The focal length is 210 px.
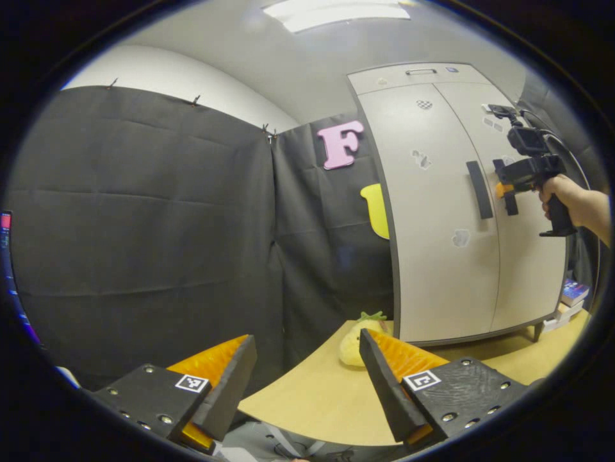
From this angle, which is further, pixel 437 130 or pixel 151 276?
pixel 151 276

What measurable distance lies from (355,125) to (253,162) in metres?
0.648

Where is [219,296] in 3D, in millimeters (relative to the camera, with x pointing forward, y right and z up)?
(780, -377, -318)

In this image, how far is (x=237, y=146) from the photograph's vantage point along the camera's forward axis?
1.009 m

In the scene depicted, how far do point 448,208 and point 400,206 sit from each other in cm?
12.6

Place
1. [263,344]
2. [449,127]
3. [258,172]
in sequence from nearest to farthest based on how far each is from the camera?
[449,127] < [263,344] < [258,172]

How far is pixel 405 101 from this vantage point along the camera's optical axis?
439 mm

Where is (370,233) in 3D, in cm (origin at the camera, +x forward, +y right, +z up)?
(101.0, 32.2, -1.2)

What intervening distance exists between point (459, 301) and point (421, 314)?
11.1 cm

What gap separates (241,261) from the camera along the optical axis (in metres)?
0.925

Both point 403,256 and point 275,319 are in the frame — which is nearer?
point 403,256

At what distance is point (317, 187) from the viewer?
114.5cm

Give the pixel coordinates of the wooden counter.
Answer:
(312,404)

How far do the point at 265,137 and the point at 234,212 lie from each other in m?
0.701

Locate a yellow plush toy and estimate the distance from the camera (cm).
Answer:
[352, 343], 58.9 cm

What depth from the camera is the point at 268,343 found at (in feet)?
3.111

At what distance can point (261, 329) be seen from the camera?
93.2 centimetres

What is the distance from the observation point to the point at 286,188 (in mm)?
1199

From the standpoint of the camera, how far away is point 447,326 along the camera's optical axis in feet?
1.294
